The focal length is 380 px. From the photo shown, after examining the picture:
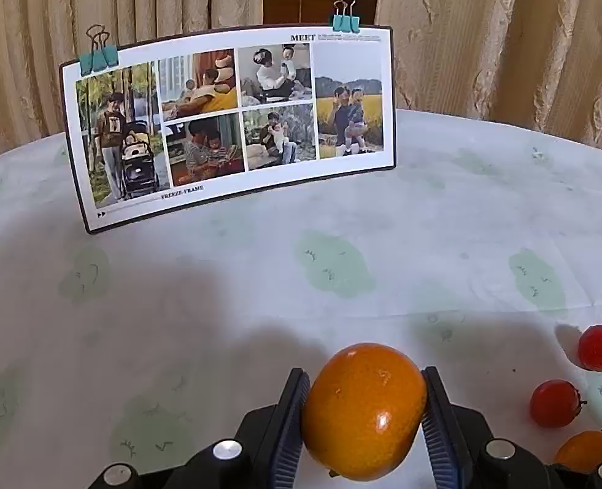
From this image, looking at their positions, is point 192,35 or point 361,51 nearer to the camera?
point 192,35

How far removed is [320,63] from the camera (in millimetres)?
305

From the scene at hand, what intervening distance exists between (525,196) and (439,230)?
135 millimetres

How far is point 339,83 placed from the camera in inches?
12.47

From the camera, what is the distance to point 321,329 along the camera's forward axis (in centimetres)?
20.9

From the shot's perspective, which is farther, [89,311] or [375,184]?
[375,184]

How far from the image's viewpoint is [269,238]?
10.85 inches

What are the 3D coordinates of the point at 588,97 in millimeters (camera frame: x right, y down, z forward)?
(562, -324, 562)

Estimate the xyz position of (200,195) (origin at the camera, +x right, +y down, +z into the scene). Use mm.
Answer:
(-86, -42, 310)

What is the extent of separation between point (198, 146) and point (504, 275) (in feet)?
0.847

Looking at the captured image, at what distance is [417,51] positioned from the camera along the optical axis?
1.944 ft

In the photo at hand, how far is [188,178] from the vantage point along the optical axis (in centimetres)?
30.2

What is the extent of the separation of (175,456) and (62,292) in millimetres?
156

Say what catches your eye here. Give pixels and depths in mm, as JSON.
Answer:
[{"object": "large round orange mandarin", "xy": [365, 411], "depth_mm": 88}]

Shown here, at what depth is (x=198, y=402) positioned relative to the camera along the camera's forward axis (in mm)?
174

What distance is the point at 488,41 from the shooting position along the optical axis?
49.6cm

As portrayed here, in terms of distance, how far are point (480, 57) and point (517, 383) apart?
550mm

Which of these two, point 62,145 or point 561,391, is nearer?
point 561,391
